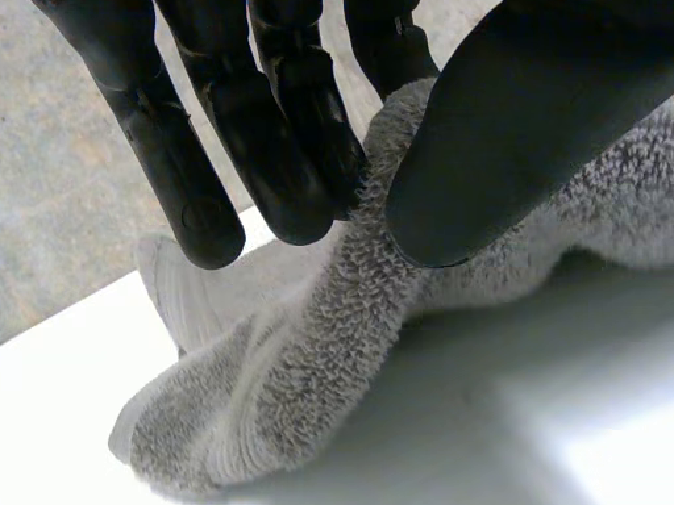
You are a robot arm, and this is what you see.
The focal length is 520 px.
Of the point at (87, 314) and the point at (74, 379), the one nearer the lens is the point at (74, 379).
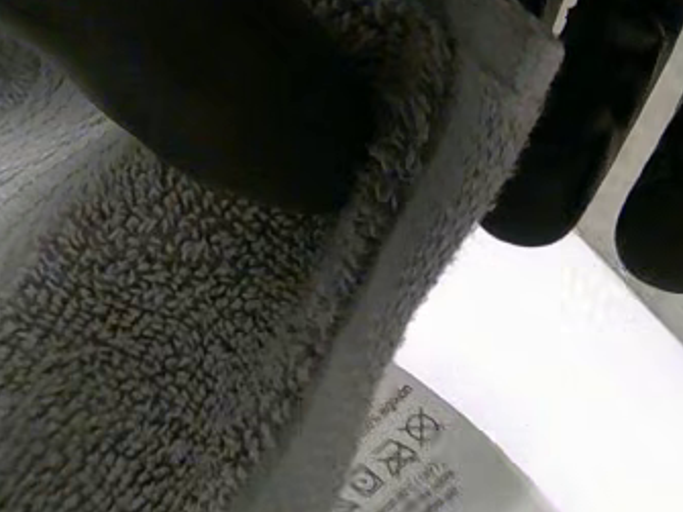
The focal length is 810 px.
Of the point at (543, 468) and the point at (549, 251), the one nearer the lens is the point at (543, 468).
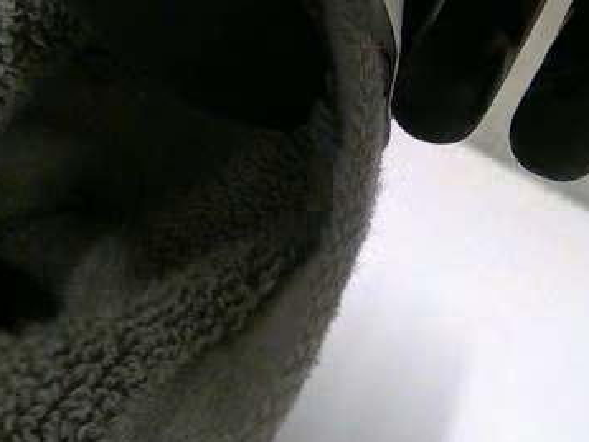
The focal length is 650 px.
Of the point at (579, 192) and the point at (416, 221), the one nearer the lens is the point at (416, 221).
